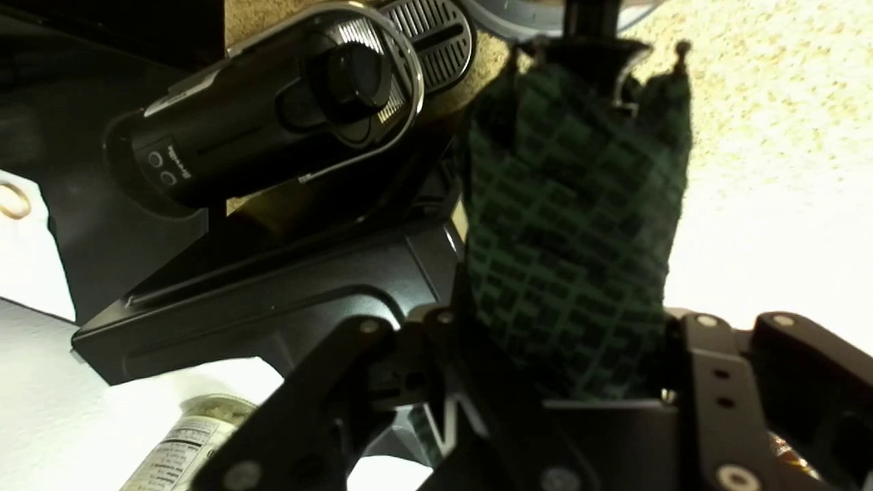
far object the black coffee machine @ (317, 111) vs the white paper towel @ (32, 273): the white paper towel
